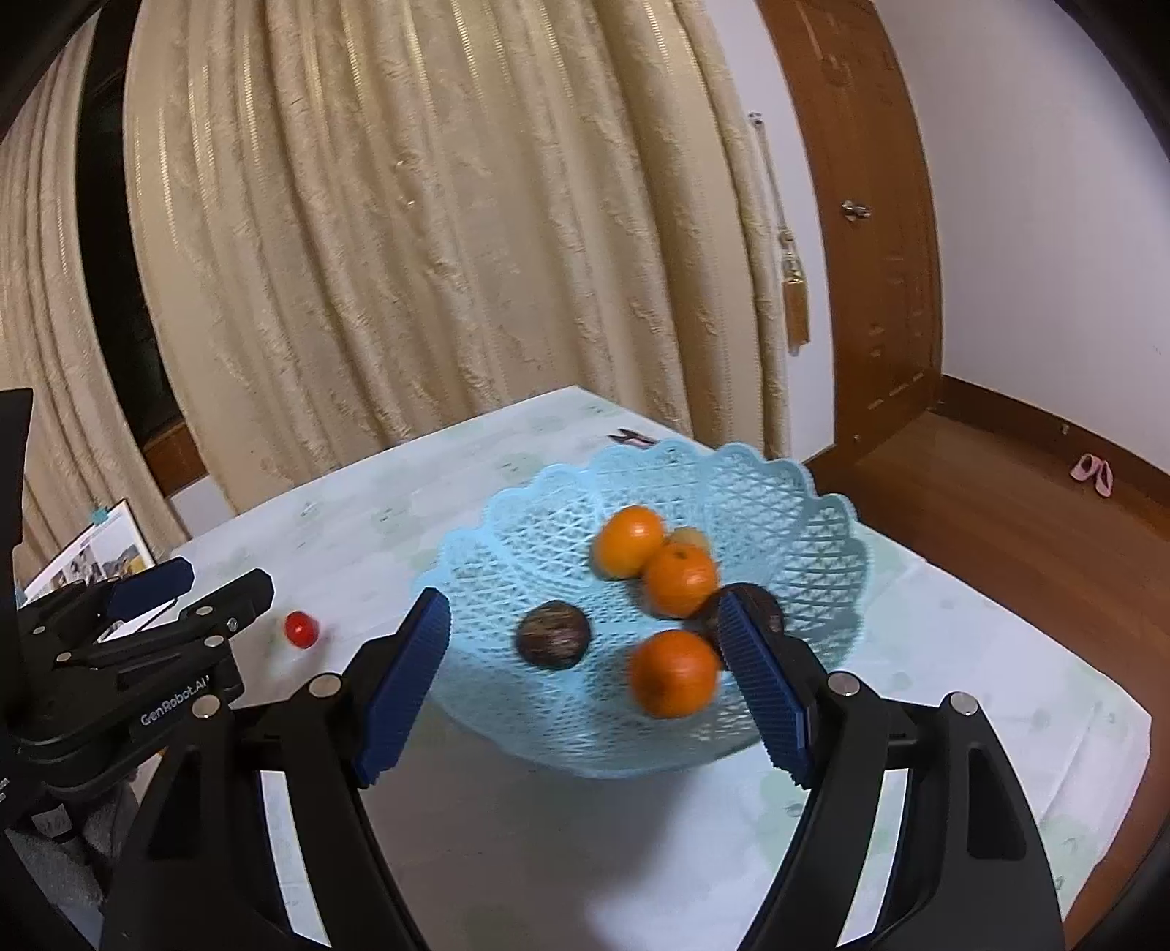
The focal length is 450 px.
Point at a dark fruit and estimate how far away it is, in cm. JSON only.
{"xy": [554, 635], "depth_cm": 20.6}
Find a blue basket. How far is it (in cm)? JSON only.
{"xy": [786, 540], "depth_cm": 22.0}
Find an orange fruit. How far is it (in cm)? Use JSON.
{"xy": [672, 668], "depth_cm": 16.2}
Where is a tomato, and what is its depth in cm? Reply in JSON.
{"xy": [302, 632], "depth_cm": 26.1}
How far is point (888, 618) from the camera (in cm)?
18.2
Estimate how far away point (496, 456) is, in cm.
46.9
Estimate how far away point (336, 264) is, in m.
0.531
